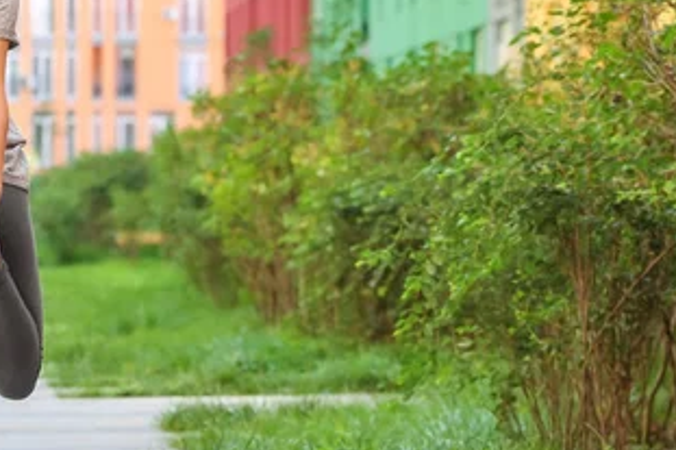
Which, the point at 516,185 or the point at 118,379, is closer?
the point at 516,185

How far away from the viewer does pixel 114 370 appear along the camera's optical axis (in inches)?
652

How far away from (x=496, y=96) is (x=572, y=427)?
4.94ft

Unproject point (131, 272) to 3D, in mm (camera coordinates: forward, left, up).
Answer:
(40223, 3087, -715)

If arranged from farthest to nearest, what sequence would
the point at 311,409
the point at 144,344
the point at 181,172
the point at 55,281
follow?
the point at 55,281 → the point at 181,172 → the point at 144,344 → the point at 311,409

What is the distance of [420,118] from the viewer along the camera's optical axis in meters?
17.0

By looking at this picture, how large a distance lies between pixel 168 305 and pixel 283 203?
519cm

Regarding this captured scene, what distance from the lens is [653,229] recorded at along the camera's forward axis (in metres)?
9.21

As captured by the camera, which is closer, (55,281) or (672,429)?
(672,429)

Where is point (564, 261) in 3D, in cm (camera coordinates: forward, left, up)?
(922, -77, -13)

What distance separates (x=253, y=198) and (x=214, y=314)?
3.15 m

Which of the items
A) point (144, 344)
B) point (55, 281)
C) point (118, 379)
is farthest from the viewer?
point (55, 281)

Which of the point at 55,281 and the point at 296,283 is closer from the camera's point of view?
the point at 296,283

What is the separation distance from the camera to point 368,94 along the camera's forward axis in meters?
17.5

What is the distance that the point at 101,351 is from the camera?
18.2m

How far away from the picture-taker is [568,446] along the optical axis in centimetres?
938

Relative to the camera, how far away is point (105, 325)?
21.9 metres

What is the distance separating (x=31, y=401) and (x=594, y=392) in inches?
233

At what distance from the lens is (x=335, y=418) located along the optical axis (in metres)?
11.5

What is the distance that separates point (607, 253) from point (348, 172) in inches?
291

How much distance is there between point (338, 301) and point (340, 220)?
3.94 feet

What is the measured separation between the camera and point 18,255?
22.5 feet

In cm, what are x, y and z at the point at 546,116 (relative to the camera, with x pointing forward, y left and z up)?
(936, -72, 38)
